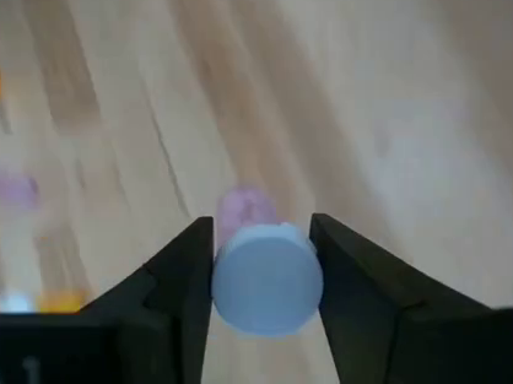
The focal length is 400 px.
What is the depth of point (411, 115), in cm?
26.6
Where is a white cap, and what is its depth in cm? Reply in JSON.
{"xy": [268, 275], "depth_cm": 8.8}
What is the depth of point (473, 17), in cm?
27.0
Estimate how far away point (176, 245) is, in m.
0.084
